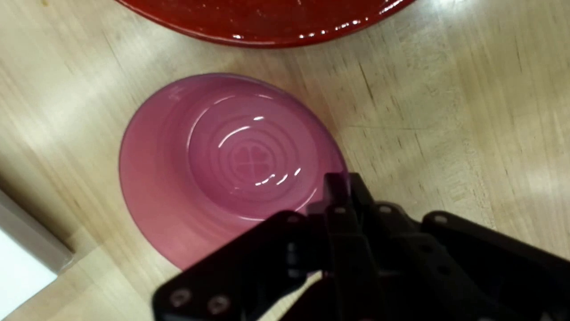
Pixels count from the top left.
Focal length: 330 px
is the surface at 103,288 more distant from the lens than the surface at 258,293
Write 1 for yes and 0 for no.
1
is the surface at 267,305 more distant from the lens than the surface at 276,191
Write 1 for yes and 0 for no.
0
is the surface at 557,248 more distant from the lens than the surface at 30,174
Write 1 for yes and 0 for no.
1
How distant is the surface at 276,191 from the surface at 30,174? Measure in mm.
approximately 160 mm
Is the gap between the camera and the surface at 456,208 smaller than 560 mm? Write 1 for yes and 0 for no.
1
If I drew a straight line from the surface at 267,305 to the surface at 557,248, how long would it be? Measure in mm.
approximately 259 mm
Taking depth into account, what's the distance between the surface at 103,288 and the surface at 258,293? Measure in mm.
approximately 203 mm
